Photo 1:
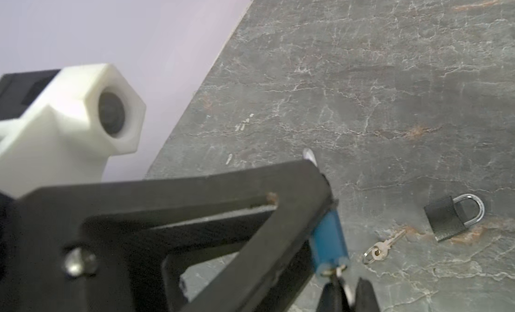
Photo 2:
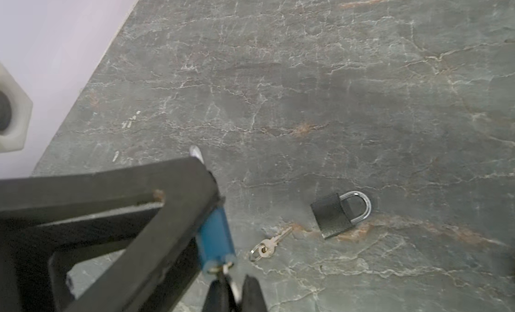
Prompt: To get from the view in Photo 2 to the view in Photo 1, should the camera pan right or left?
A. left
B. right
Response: A

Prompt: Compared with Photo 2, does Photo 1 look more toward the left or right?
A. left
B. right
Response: A

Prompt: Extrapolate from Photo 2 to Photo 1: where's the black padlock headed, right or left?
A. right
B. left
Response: A

